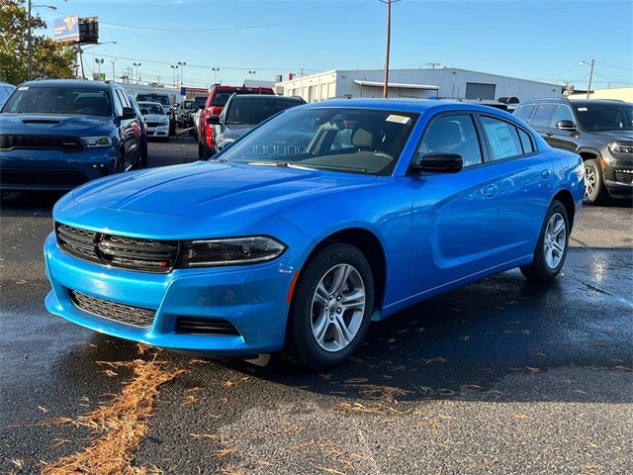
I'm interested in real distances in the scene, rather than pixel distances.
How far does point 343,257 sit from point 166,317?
1052 millimetres

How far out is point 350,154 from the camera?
4.42 meters

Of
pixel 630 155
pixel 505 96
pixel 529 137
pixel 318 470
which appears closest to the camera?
pixel 318 470

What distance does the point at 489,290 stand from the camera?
5727 millimetres

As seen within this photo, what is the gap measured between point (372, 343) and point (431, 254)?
734 millimetres

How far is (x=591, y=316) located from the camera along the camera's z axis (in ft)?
16.6

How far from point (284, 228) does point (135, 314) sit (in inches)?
37.0

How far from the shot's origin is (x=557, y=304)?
17.5 feet

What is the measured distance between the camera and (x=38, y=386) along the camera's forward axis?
3.35 m

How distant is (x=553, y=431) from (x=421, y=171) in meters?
1.88

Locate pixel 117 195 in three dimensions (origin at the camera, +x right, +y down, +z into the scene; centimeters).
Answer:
(-120, -25, 370)

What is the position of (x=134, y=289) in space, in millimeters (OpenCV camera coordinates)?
(-957, 272, 3209)

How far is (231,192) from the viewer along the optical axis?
3.60m

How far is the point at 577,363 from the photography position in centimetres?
402

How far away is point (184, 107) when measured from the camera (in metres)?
40.4

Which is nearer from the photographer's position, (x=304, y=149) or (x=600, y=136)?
(x=304, y=149)

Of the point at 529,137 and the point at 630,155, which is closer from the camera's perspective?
the point at 529,137

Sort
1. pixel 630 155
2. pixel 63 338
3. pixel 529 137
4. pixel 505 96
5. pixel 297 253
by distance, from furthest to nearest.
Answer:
pixel 505 96, pixel 630 155, pixel 529 137, pixel 63 338, pixel 297 253

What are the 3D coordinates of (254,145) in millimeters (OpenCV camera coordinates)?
(-499, -739, 4945)

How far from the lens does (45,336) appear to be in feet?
13.4

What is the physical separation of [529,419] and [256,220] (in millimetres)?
1767

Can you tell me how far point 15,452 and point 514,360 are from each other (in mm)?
2929

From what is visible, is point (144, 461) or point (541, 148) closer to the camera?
point (144, 461)
